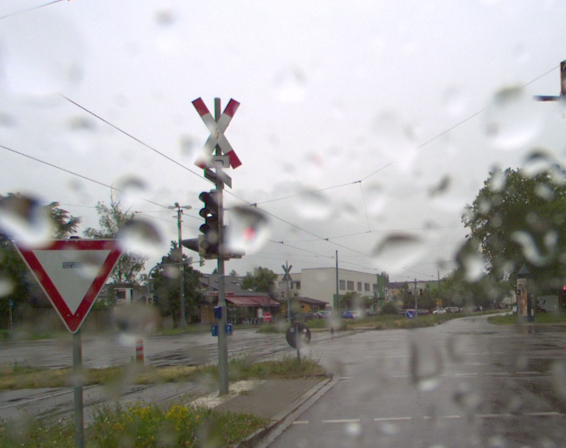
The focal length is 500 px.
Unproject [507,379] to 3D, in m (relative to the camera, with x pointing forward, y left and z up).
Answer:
(9.10, -4.45, -3.00)

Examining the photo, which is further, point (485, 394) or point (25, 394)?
point (25, 394)

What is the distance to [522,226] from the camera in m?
46.3

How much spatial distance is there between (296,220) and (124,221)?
4669 centimetres

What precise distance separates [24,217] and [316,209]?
74002 mm

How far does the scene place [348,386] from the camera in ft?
30.6

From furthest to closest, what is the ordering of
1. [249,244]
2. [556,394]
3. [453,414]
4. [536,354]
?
[536,354] > [249,244] > [556,394] > [453,414]

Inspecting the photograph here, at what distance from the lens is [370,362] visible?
13.2 metres

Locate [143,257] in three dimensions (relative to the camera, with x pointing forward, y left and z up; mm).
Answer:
(53726, 13041, -3538)

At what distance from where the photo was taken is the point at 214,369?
12.0 meters

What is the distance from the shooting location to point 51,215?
77.2 m

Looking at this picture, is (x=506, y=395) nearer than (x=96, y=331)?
Yes

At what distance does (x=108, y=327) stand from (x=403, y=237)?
3377 centimetres

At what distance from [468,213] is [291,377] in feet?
153

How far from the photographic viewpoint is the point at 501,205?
49550 millimetres

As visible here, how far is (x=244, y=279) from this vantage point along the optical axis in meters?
71.2

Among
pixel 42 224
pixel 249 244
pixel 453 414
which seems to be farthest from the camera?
pixel 42 224

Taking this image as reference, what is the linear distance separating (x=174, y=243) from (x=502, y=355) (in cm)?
4441

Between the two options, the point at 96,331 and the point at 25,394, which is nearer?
the point at 25,394

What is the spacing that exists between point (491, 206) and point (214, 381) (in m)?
42.4

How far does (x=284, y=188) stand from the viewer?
9.81 meters

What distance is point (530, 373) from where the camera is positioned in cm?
961

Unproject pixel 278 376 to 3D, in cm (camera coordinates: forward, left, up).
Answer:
(1070, 7, -318)
